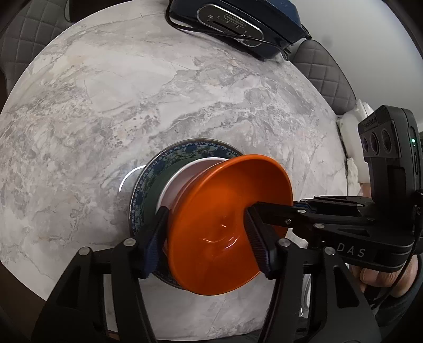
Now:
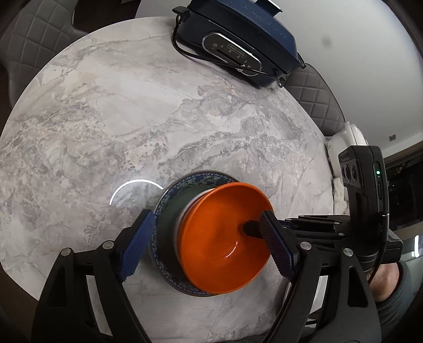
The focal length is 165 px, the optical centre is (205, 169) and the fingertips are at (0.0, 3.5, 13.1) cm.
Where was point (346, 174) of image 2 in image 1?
[373, 144]
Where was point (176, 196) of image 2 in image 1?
[165, 171]
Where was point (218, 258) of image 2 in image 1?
[217, 250]
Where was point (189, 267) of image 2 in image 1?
[179, 262]
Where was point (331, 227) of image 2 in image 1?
[355, 210]
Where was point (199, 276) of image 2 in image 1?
[191, 273]
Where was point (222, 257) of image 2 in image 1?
[222, 249]
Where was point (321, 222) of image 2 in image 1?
[342, 203]
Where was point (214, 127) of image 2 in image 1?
[213, 97]
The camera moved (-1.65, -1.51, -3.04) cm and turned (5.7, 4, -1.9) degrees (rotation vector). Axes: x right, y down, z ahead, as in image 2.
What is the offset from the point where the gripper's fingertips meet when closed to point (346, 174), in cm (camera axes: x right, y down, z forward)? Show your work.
In image 1: (373, 144)
Lens distortion: too large to triangulate
Estimated depth: about 13.4 cm
Right of the camera: about 15.9 cm
Down from the camera: about 0.5 cm
From the fingertips = (right, down, depth) - fingertips = (15.9, 0.5, 13.4) - (0.0, 3.5, 13.1) = (15.9, -3.0, 0.3) cm
Between the fingers? no
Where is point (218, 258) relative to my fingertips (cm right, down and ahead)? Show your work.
In image 1: (217, 250)
Lens distortion: too large to triangulate
Estimated depth: about 17.0 cm
Right of the camera: about 1.5 cm
Down from the camera: about 10.4 cm
From the fingertips = (right, down, depth) - fingertips = (1.5, 10.4, 17.0) - (0.0, 3.5, 13.1) = (1.5, 6.9, 3.9) cm
Between the fingers? no
